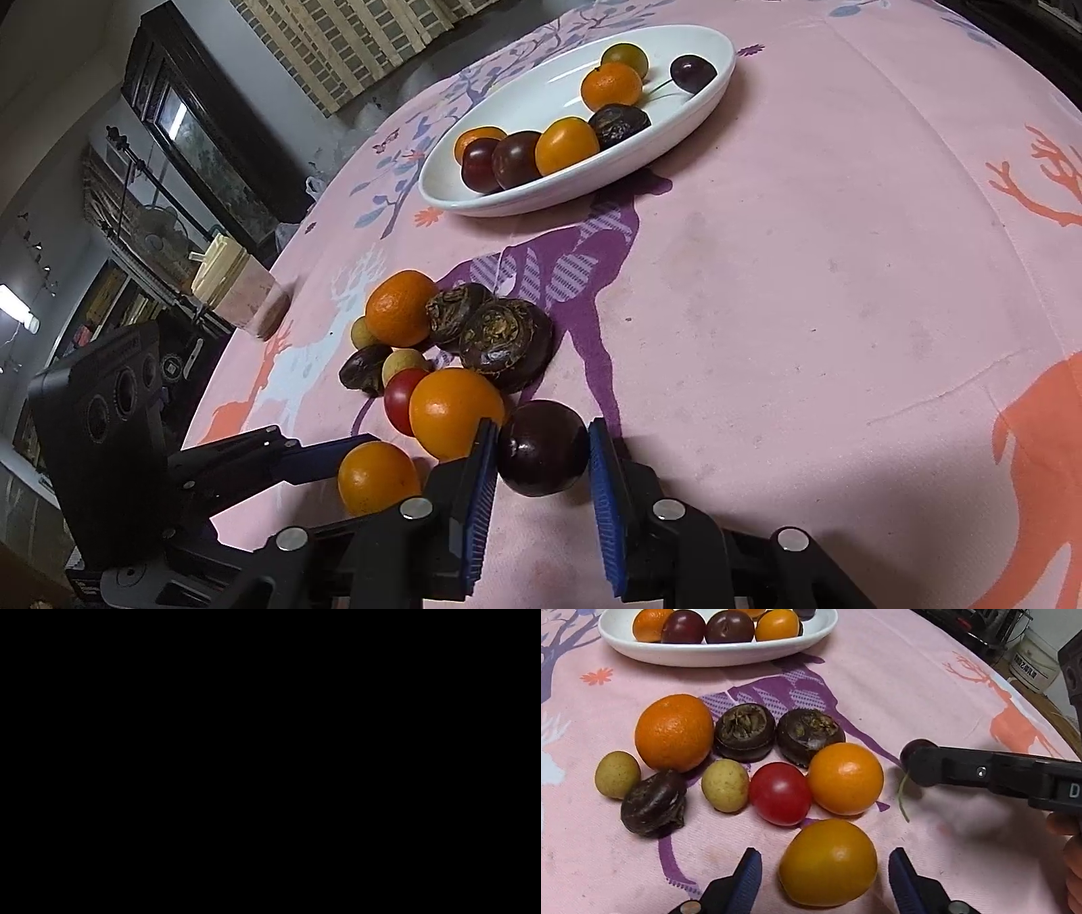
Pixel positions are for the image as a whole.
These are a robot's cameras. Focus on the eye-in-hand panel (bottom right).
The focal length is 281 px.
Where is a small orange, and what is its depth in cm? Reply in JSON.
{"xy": [827, 861], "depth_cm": 10.1}
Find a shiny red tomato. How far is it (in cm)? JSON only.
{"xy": [780, 793], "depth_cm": 12.4}
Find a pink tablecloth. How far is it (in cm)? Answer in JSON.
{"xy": [919, 700], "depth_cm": 24.5}
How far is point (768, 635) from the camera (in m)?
0.194
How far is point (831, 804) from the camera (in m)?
0.136
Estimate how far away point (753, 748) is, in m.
0.150
